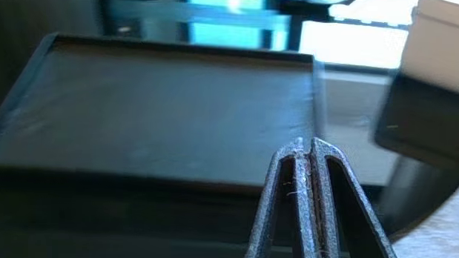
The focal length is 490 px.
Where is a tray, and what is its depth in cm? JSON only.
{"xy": [121, 108], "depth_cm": 54.8}
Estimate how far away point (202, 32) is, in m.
0.696
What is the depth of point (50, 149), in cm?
49.8
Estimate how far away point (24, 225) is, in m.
0.439
